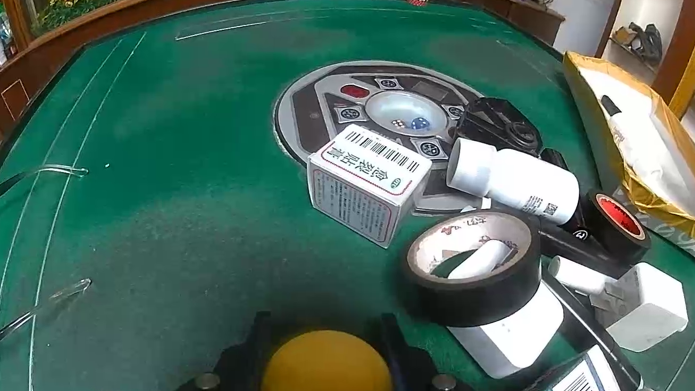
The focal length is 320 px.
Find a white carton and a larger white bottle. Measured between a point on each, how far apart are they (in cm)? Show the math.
White carton: at (366, 182), depth ≈ 13.3 cm
Larger white bottle: at (514, 180), depth ≈ 14.5 cm
Offset in the image plane ≈ 8.2 cm
Depth offset = 14.5 - 13.3 = 1.2 cm
Straight-line distance = sqrt(offset in the image plane^2 + depth offset^2) = sqrt(8.2^2 + 1.2^2) = 8.3 cm
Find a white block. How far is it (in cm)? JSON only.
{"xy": [512, 336], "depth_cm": 10.2}
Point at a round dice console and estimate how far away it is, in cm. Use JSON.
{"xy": [392, 114], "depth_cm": 22.5}
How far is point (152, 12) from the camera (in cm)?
82.7
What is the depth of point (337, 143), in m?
0.146
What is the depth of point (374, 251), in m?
0.155
